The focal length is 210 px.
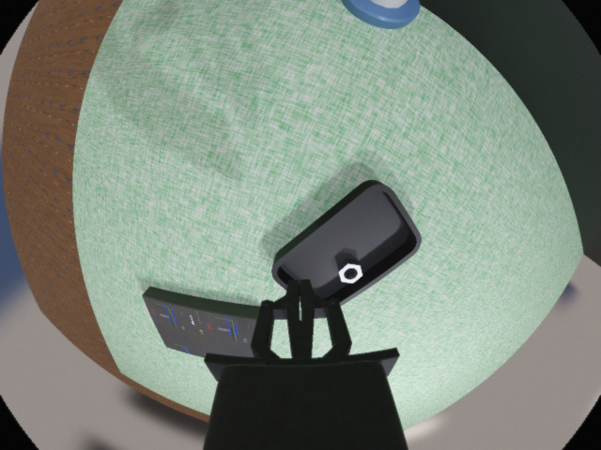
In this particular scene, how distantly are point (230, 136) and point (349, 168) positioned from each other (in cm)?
12.8

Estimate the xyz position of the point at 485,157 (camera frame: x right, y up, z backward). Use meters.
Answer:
(0.243, 0.088, -0.198)

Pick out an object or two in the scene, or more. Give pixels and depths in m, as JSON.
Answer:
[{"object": "book", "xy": [201, 323], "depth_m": 0.271}, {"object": "nut", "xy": [351, 275], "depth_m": 0.252}, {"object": "tray", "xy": [350, 239], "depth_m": 0.240}]

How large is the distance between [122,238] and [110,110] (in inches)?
7.54

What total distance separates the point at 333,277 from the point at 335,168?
0.13 m

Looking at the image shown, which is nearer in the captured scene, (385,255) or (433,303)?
(385,255)

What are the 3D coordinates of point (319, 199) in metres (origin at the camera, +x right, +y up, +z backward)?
(0.020, 0.027, -0.226)

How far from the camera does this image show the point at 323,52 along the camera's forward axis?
0.17m

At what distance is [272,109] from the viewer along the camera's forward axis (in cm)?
19.1

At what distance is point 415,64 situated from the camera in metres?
0.16

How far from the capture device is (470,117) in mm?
181

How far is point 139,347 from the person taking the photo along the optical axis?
0.37 metres

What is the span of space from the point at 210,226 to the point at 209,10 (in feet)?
0.87

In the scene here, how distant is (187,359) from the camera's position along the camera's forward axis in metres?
0.36

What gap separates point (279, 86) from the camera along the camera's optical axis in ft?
0.60

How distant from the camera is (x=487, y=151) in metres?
0.19

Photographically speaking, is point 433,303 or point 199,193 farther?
point 433,303

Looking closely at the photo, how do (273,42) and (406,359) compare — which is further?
(406,359)
